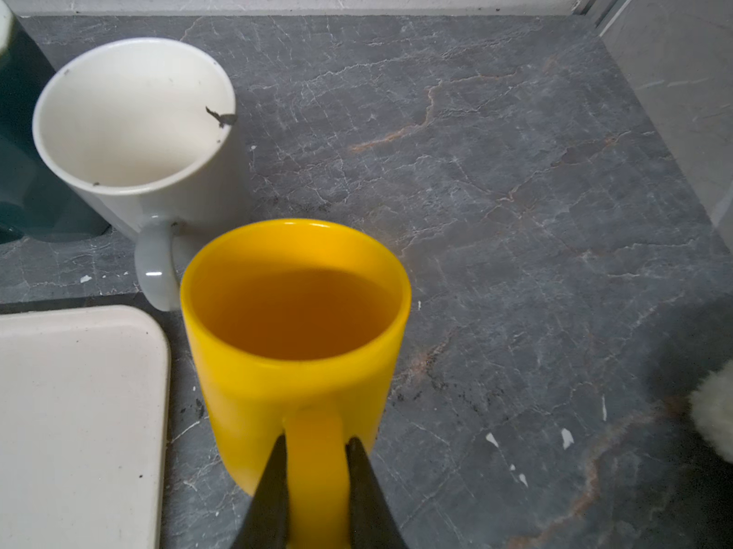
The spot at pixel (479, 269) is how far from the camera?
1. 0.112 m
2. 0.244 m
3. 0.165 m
2. 0.244 m

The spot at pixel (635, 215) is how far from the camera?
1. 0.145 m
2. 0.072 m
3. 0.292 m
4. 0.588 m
3. 0.292 m

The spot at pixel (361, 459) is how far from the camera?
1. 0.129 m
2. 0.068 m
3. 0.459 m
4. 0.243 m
2. 0.068 m

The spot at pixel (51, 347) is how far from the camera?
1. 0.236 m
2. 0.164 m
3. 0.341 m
2. 0.164 m

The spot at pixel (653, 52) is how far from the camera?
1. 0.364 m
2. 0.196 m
1. 0.364 m

